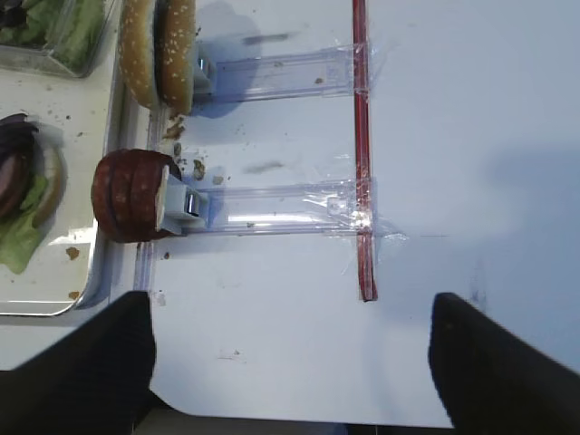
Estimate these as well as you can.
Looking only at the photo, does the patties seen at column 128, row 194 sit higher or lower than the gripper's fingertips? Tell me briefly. The patties seen at column 128, row 194 is higher in the photo.
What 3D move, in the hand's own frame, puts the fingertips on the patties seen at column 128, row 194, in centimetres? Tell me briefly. Go 10.6 centimetres left, 2.6 centimetres down and 17.3 centimetres forward.
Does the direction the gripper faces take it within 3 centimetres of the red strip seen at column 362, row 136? no
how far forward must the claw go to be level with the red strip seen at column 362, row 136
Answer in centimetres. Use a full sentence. The along-axis distance from the fingertips to the red strip seen at column 362, row 136 works out to 22.6 centimetres.
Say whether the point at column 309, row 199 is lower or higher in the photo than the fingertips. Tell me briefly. In the photo, the point at column 309, row 199 appears higher than the fingertips.
